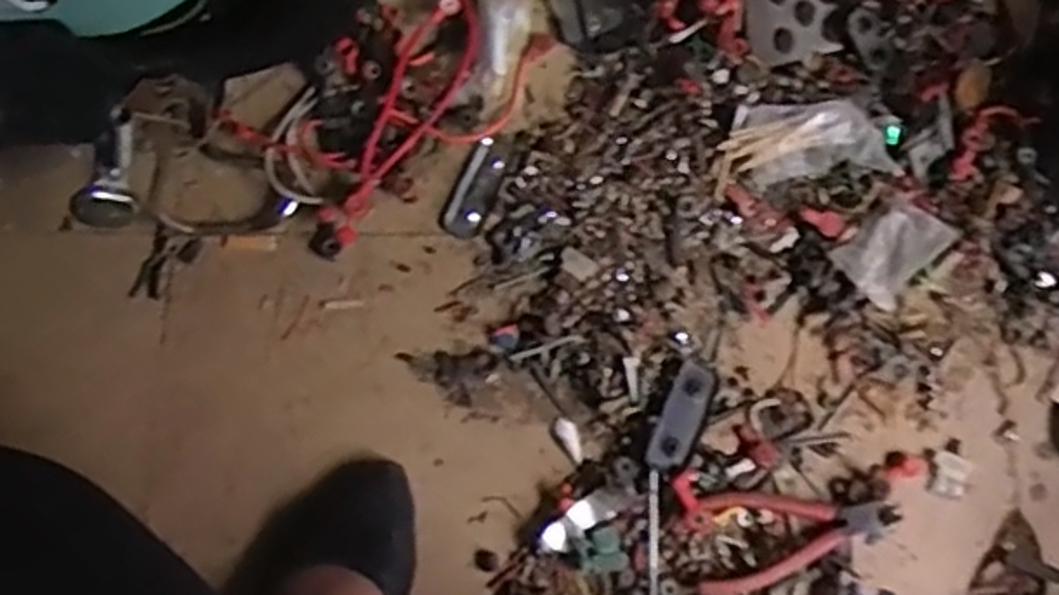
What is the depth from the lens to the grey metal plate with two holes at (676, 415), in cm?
69.3
